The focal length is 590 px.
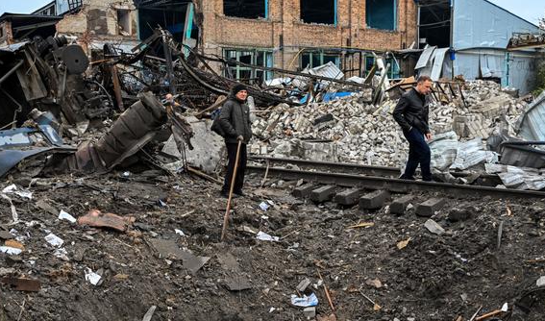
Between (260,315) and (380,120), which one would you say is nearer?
(260,315)

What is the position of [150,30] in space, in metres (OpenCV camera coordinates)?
(-6.41, -6.83, 31.22)

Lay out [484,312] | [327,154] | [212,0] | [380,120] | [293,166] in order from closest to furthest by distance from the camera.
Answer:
[484,312], [293,166], [327,154], [380,120], [212,0]

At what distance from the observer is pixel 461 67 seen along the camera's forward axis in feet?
104

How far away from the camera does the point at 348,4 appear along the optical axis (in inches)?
1224

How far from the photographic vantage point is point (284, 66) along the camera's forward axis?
29.1 meters

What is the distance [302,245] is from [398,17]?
28.5 m

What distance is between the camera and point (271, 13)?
1132 inches

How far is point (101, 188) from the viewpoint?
7733mm

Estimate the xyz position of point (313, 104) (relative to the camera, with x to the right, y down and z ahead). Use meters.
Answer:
(1.31, -1.78, 18.90)

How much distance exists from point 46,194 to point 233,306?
2.99 metres

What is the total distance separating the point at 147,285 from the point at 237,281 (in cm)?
96

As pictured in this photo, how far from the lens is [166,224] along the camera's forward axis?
6.84 meters

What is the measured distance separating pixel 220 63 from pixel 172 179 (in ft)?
58.1

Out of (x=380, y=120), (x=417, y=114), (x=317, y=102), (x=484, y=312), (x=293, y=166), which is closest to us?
(x=484, y=312)

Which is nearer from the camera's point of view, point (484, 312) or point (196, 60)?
point (484, 312)

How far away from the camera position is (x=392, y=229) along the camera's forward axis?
22.9ft

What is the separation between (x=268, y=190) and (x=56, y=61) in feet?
22.4

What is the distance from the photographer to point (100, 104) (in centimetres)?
1551

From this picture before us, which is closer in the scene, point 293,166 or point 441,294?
point 441,294

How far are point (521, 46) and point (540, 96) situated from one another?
1597cm

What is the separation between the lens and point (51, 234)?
576 centimetres

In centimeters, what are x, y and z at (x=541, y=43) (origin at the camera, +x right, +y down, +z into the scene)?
(1193, -517, 2655)
